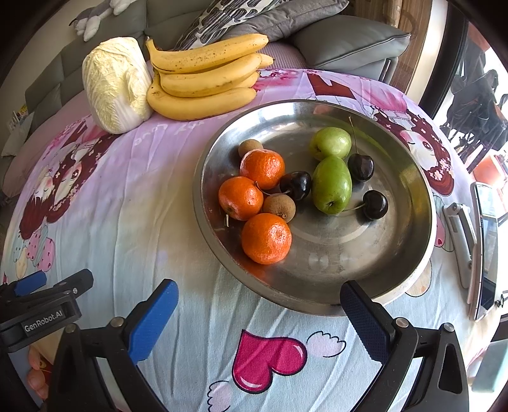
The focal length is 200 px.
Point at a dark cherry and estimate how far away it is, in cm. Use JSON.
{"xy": [297, 183], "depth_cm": 15.5}
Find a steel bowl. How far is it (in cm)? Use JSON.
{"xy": [385, 254], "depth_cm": 15.0}
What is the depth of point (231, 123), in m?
0.19
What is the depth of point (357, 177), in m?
0.18
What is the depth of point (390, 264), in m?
0.14
